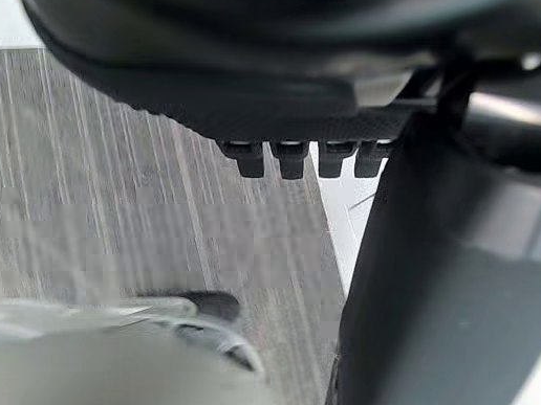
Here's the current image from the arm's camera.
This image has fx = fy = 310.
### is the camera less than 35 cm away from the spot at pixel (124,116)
no

